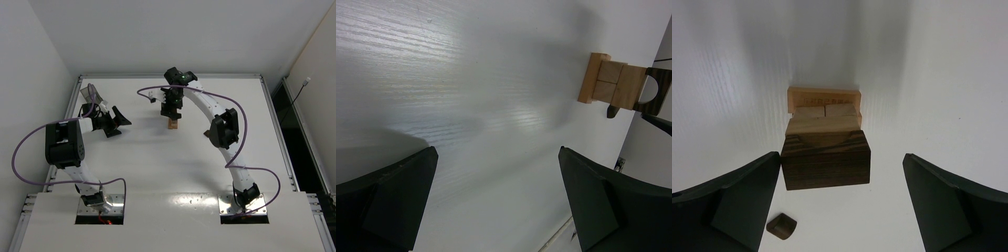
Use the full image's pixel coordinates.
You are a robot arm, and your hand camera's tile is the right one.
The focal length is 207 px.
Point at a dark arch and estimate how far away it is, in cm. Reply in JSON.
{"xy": [825, 160], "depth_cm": 13.8}
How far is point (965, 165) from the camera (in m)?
0.289
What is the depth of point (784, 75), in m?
0.209
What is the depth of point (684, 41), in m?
0.186
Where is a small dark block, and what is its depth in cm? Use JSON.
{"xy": [781, 225], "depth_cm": 29.1}
